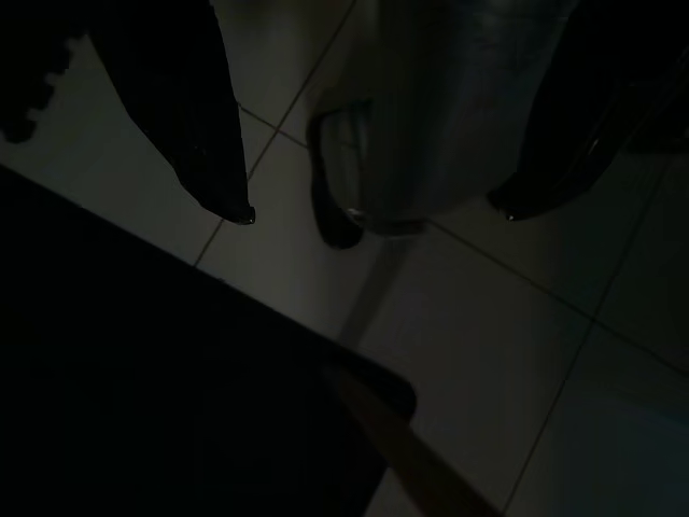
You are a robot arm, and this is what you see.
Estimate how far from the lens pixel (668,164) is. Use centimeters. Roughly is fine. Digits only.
70
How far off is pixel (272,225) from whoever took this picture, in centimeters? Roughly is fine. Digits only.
61
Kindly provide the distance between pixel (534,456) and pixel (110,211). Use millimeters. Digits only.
711
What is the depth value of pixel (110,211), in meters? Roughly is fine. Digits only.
0.58
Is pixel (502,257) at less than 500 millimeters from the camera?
no
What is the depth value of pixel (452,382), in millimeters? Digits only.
639
